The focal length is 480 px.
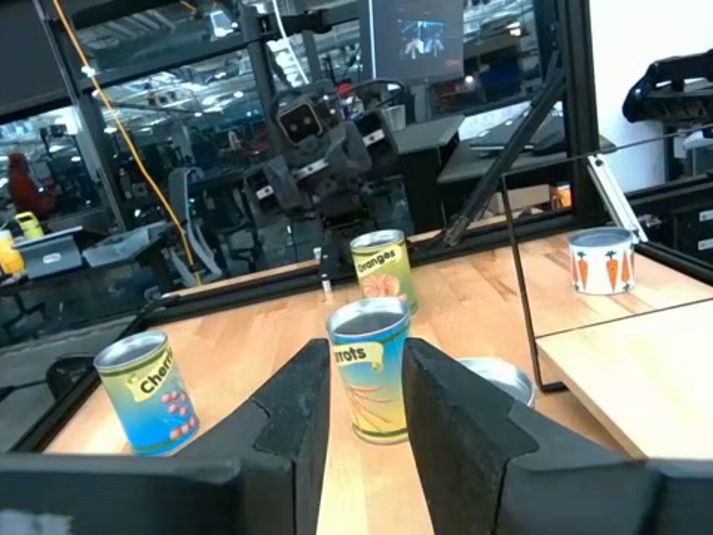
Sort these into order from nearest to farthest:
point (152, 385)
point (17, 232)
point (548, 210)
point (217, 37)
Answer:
1. point (152, 385)
2. point (548, 210)
3. point (17, 232)
4. point (217, 37)

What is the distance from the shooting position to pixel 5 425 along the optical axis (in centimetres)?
233.6

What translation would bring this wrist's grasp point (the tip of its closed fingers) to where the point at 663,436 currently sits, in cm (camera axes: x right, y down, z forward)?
(16.7, 7.3, 16.6)

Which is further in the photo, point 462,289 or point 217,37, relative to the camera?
point 217,37

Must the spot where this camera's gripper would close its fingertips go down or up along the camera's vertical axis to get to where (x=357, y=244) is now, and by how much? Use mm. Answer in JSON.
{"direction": "up", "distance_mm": 48}

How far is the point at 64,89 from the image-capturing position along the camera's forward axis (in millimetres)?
3003

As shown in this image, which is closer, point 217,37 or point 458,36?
point 458,36

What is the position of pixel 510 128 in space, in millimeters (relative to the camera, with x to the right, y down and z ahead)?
(399, -363, 1291)

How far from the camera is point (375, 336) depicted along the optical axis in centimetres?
35.7

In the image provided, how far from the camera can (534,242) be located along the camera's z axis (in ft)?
2.498

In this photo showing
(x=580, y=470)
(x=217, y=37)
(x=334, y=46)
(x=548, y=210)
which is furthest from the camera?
(x=217, y=37)

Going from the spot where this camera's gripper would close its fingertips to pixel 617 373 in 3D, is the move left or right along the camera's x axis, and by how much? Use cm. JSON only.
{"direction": "right", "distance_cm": 17.4}

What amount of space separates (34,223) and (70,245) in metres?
0.448

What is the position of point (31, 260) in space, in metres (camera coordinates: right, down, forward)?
(-1.341, -0.028, 1.875)

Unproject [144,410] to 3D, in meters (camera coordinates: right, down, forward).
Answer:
(-0.191, 0.129, 0.417)

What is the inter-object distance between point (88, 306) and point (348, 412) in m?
3.498

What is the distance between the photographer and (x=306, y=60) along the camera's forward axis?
4.133 feet

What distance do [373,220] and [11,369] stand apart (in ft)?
11.244

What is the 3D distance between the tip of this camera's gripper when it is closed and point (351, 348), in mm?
255

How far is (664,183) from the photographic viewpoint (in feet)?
2.650

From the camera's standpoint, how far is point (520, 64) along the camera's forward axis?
11.399ft

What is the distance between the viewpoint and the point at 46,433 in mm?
494

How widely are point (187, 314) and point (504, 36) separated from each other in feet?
11.119

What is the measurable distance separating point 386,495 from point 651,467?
0.329 metres

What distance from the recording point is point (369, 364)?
365mm

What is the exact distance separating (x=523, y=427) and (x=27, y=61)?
380.9 cm

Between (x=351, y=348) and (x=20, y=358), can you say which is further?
(x=20, y=358)
